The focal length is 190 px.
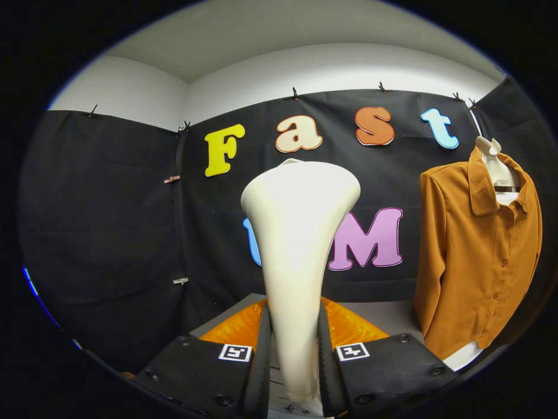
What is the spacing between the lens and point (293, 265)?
4.42 inches

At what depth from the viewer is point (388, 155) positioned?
0.757 m

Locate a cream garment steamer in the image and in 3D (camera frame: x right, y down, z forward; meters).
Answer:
[297, 256], at (0.011, 0.033, 0.114)

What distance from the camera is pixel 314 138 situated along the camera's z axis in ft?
2.908

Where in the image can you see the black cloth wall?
(104, 233)

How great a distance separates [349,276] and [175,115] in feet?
5.951

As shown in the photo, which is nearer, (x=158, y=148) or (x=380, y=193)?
(x=380, y=193)

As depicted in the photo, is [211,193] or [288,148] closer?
[288,148]

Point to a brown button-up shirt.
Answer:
(479,256)

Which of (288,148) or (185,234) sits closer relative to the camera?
(288,148)

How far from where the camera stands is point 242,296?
102.3 centimetres

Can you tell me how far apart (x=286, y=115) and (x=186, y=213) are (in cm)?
91.1

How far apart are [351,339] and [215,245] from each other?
1.090 metres

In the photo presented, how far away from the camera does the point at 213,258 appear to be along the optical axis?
107.9cm

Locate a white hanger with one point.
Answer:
(492, 152)

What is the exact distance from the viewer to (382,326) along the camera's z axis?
0.323 m

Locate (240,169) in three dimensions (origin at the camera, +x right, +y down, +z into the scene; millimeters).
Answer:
(-213, -250, 1009)

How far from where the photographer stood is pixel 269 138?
3.156ft

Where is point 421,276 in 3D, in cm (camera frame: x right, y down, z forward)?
(30.4, 16.3, 30.0)

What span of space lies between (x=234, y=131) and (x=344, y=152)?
2.124 feet

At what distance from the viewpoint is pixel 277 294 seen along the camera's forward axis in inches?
4.32
